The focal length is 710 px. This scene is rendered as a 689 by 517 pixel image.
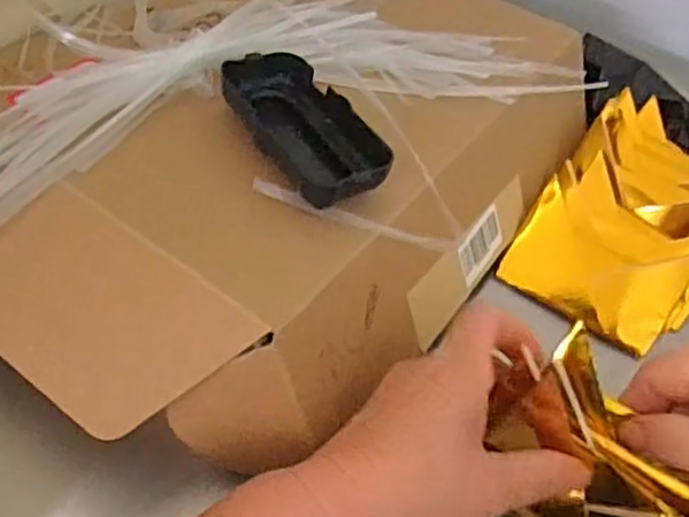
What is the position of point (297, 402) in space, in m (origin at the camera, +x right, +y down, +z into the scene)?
(-0.022, 0.064, 0.319)

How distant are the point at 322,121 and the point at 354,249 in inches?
3.22

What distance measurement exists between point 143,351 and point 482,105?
25.5 cm

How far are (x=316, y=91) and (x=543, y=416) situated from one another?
0.201m

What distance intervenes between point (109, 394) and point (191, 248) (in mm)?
77

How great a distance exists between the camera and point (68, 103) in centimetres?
36.2

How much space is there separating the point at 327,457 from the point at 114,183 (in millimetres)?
167

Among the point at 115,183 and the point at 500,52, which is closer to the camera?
the point at 115,183

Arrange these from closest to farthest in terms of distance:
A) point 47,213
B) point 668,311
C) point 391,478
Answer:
point 391,478, point 47,213, point 668,311

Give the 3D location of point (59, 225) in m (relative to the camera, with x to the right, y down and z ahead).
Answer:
(-0.138, -0.016, 0.329)

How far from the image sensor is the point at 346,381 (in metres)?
0.351

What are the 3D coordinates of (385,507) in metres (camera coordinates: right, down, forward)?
(0.015, 0.097, 0.284)

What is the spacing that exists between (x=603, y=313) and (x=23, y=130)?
0.354 m

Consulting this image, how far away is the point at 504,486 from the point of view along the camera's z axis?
0.295 m

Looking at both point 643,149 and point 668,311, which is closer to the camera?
point 668,311

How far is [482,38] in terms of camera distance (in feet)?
1.589

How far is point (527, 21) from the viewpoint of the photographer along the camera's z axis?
1.730 ft

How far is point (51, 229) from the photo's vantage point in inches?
12.88

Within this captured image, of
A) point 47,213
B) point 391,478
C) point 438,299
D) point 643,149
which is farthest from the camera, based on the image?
point 643,149

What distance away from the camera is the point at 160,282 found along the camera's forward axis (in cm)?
31.7

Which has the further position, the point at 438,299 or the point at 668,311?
the point at 668,311

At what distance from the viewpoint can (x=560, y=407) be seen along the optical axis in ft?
1.131

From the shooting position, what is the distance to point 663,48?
616 millimetres
